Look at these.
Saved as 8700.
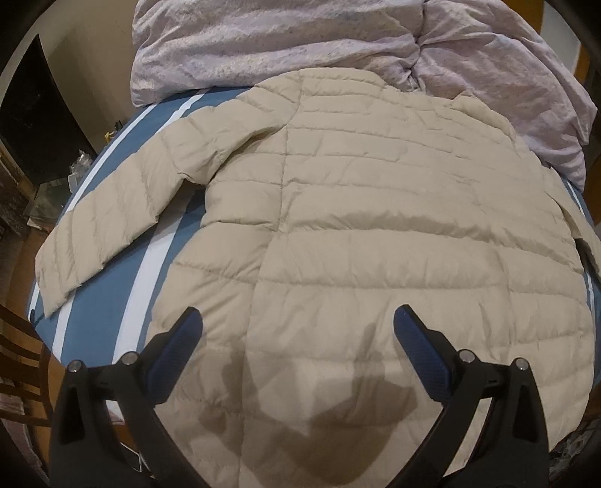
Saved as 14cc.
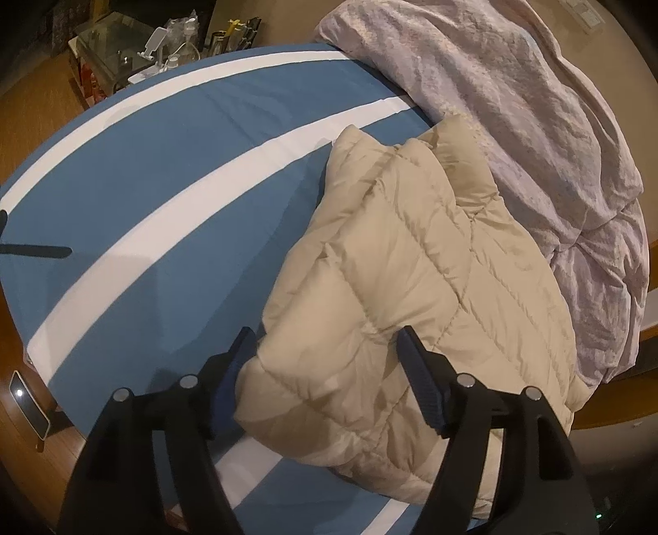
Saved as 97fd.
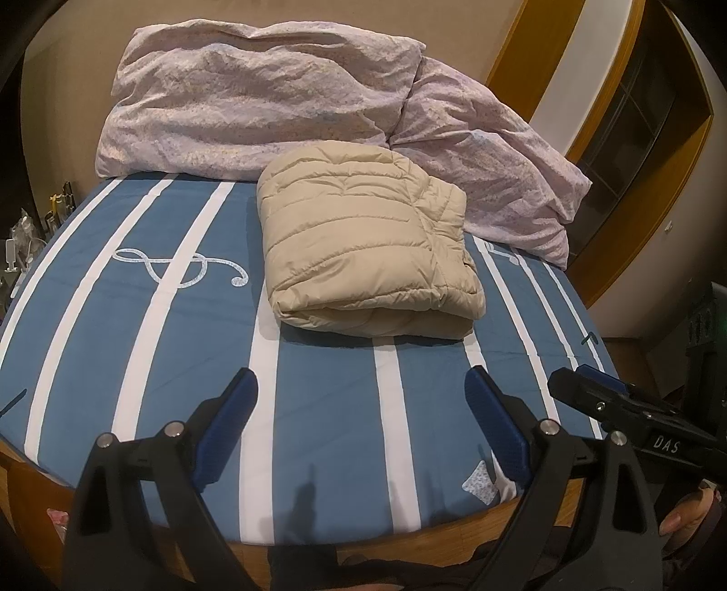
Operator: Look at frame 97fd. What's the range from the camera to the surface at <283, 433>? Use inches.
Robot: 8.7 inches
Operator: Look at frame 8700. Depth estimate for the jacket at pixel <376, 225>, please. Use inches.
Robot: 6.9 inches
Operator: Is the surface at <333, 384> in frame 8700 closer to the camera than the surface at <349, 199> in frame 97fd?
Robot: Yes
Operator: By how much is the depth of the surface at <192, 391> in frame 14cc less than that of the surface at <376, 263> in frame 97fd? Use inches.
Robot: 9.0 inches
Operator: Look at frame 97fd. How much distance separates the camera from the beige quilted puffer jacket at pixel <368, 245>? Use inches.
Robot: 11.9 inches
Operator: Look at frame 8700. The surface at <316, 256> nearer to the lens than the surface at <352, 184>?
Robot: Yes
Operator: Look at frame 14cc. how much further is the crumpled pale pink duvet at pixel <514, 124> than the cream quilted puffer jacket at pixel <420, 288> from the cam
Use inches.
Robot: 5.3 inches
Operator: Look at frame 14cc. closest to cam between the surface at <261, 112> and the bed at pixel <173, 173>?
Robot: The bed at pixel <173, 173>
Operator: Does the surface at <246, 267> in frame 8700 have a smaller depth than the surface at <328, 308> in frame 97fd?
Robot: Yes
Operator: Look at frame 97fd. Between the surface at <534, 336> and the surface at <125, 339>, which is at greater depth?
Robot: The surface at <534, 336>
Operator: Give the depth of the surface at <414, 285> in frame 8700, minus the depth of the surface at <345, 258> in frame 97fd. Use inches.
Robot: -5.6 inches
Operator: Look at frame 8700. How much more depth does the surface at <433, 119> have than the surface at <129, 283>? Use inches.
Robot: 2.7 inches
